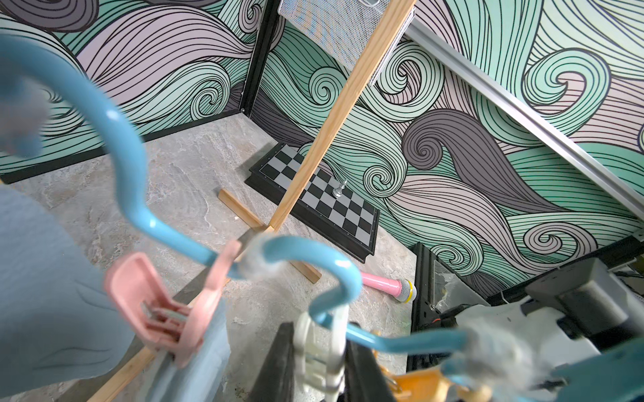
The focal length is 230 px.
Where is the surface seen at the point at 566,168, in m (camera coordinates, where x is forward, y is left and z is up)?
(0.530, -0.586, 0.081)

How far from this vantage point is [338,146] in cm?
73.4

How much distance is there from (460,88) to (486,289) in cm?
61.5

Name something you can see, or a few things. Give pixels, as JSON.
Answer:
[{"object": "white plastic clip", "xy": [321, 350]}]

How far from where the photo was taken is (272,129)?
0.797 m

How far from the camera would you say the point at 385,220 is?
79.2 centimetres

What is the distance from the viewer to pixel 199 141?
570 mm

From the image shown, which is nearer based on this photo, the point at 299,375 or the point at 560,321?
the point at 299,375

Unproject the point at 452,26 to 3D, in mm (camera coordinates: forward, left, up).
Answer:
(494, -296, 367)

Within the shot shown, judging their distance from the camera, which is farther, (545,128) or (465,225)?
(465,225)

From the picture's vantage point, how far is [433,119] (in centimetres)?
59.3

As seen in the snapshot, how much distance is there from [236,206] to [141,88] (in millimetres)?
293

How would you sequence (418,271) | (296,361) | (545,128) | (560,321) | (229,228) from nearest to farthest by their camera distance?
1. (296,361)
2. (560,321)
3. (229,228)
4. (545,128)
5. (418,271)

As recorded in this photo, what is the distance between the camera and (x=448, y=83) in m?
0.544

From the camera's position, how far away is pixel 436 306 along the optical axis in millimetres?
602

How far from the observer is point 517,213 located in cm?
61.7

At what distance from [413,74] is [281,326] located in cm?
64.3

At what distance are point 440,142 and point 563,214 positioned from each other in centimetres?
34.9
